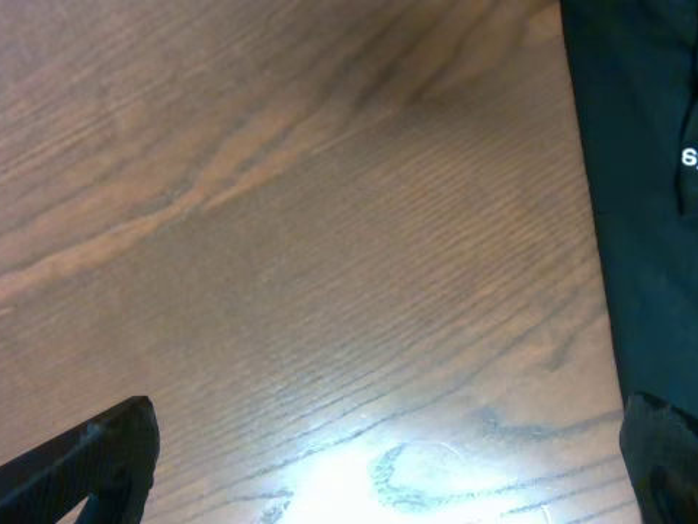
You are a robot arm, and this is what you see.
Can you tell how far point x=477, y=149 is from the camera? Report lengths in centimetres. Round it. Digits only.
28
What is the depth value of point x=86, y=447? Report lengths in centimetres. Round it. Digits only.
8
How far are point x=86, y=447 and point x=374, y=134 from each other? Report lengths in centimetres. Round it. Digits only.
24
Tell me how far into the scene point x=60, y=406 sits, measured from the camera. Report lengths in centimetres. Round it. Digits only.
31
Depth-wise, how much farther is point x=69, y=271 than point x=576, y=98? Report lengths in centimetres. Round it. Digits only.
4
